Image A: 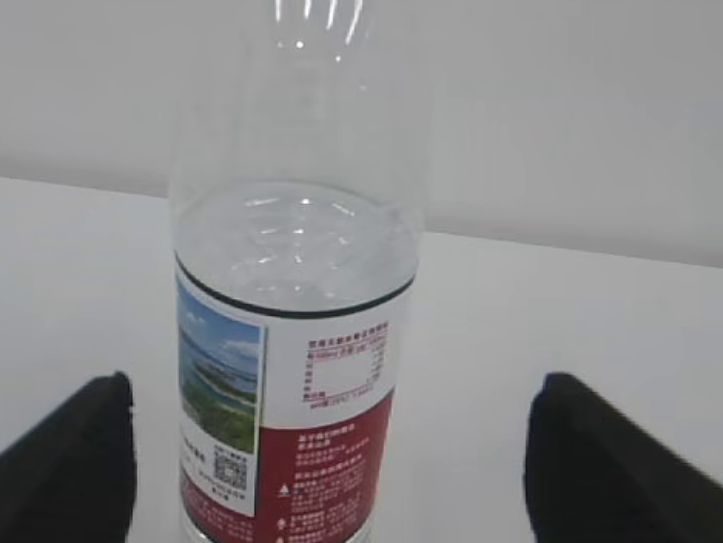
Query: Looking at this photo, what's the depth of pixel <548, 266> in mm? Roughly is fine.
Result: 413mm
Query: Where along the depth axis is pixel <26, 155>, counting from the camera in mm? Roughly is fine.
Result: 450mm
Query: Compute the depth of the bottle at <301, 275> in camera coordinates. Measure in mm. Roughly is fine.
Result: 162mm
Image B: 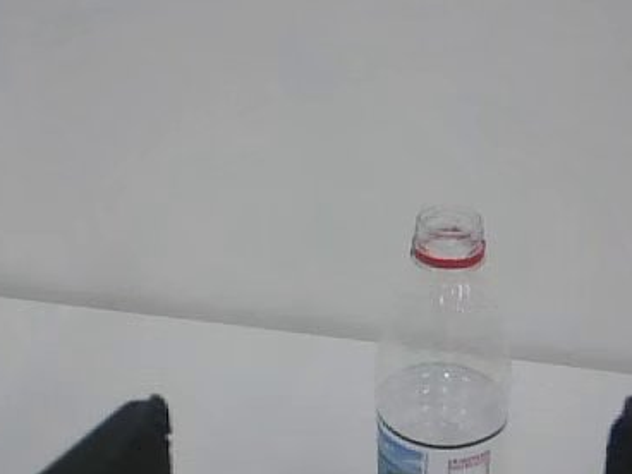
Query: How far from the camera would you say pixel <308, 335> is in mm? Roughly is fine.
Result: 654mm
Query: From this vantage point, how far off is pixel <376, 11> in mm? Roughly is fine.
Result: 543mm
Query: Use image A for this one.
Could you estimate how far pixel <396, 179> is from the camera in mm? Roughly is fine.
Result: 437mm
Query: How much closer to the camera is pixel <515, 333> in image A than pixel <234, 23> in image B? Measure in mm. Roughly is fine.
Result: 215mm
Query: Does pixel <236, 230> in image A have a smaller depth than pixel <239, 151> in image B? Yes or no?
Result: yes
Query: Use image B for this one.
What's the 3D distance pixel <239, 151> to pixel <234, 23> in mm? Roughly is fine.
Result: 94mm
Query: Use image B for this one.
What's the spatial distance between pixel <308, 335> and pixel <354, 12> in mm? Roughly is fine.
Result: 247mm
